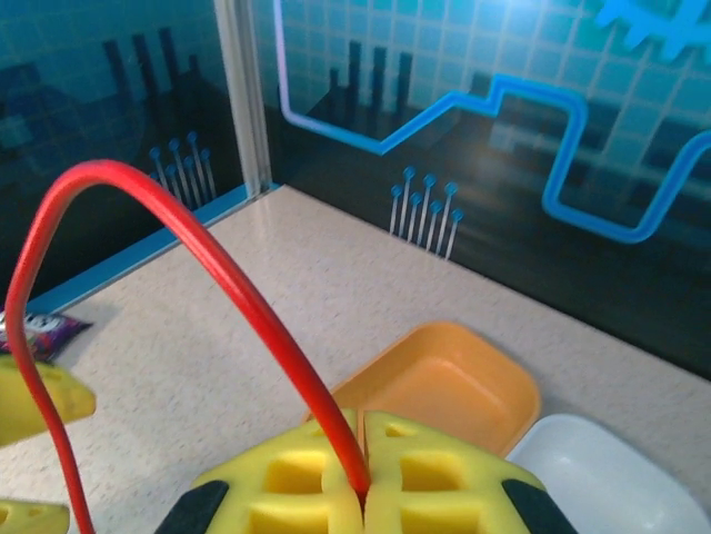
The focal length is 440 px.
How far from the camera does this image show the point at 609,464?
0.433 m

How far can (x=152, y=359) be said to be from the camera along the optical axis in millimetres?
556

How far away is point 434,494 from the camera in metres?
0.061

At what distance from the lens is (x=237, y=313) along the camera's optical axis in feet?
2.029

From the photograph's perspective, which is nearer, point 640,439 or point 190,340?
point 640,439

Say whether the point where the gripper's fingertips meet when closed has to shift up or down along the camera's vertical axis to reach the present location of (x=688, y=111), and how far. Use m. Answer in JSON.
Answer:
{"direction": "up", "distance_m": 0.195}

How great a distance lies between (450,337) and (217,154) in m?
0.555

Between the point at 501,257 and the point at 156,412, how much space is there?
511 mm

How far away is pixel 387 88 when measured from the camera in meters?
0.628

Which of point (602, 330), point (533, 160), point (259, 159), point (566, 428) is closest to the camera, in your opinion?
point (566, 428)

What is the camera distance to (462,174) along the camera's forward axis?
0.623 metres

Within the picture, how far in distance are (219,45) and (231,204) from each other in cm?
28.6

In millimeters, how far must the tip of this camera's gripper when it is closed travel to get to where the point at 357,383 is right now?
394

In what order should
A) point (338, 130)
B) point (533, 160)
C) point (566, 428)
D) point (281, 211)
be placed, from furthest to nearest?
point (281, 211) > point (338, 130) > point (533, 160) > point (566, 428)

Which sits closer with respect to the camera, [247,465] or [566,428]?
[247,465]

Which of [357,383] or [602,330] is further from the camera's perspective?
[602,330]

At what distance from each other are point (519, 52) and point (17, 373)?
55.6cm

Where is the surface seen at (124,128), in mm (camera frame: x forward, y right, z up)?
(648, -349, 215)

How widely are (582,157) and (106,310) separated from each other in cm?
66.3

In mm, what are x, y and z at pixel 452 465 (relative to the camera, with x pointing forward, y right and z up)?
(70, 15, -31)

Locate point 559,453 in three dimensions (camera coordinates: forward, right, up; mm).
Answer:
(459, 215, -193)

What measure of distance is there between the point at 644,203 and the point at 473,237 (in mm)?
230

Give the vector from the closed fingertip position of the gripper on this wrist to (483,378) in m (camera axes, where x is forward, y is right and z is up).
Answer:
(0.429, 0.151, -0.094)

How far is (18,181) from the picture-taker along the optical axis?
1.844ft

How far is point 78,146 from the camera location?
60.4 centimetres

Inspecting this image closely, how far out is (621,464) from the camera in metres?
0.423

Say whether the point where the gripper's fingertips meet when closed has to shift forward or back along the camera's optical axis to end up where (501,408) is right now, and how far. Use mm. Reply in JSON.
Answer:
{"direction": "forward", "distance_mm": 413}
